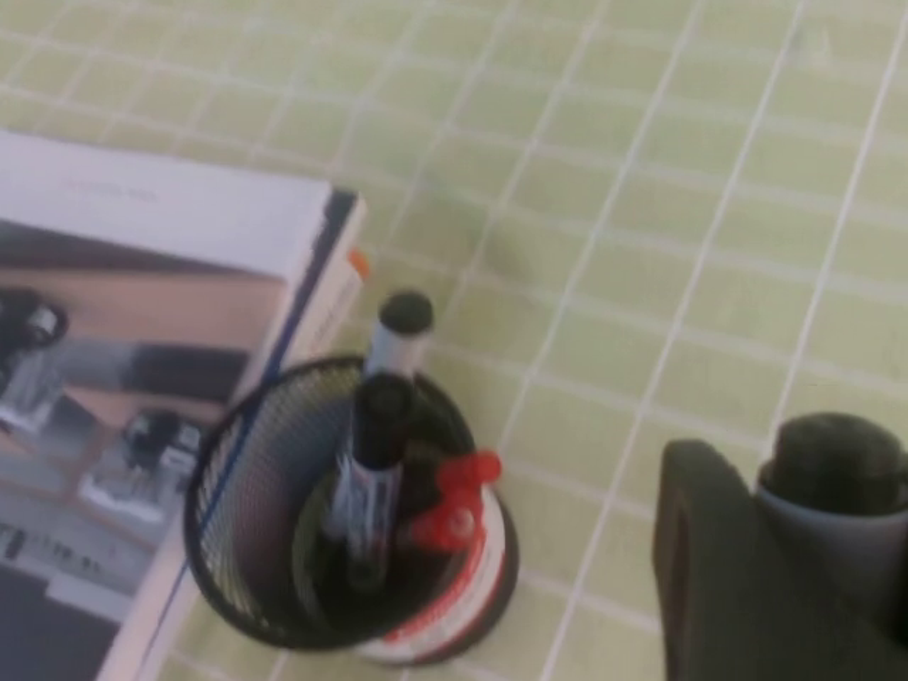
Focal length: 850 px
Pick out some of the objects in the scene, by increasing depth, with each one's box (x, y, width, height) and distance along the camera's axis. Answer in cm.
1. red plastic object: [436, 451, 66, 44]; 22.0 cm
2. black mesh pen holder: [184, 355, 291, 295]; 28.0 cm
3. book: [0, 131, 365, 516]; 34.8 cm

